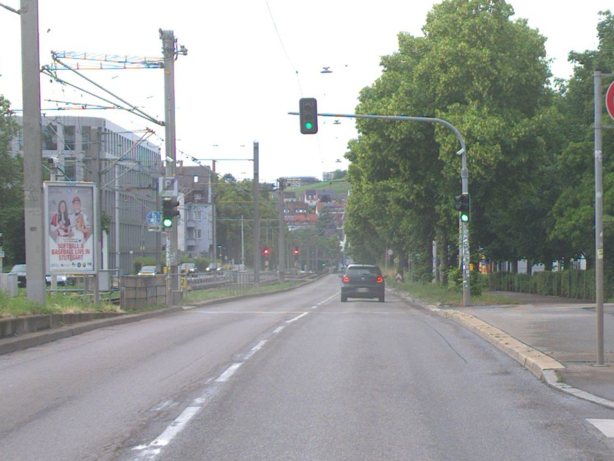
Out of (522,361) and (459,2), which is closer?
(522,361)

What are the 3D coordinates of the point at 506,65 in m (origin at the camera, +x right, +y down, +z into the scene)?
(6.43, -5.26, 59.36)

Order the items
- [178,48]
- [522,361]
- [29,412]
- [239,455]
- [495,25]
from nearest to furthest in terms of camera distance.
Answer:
[239,455] → [29,412] → [522,361] → [178,48] → [495,25]

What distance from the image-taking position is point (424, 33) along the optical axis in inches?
2852

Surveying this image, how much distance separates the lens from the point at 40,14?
3290 cm

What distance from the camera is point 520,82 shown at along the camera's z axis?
2362 inches

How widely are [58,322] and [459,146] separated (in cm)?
2964

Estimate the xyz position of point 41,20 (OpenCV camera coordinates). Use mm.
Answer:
(-4682, -3677, 32948)

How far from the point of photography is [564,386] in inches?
750

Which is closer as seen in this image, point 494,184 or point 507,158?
point 507,158

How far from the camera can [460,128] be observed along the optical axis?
58.0 m

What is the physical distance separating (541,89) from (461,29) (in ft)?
11.0

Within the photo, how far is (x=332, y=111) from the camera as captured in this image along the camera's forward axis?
53.5 meters

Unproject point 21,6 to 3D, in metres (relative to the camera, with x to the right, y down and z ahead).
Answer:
(-5.07, -3.94, 33.13)

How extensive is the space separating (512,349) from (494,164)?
31.7 m

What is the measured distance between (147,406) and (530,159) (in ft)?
142

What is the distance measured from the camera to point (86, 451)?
13170 millimetres

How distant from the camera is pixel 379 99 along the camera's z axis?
62.9 m

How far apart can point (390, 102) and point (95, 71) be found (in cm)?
1179

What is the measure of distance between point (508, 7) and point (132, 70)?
13.8m

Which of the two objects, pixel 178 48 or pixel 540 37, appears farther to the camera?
pixel 540 37

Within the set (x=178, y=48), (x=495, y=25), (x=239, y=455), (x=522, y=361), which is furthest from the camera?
(x=495, y=25)

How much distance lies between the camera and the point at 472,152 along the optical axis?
5765 centimetres
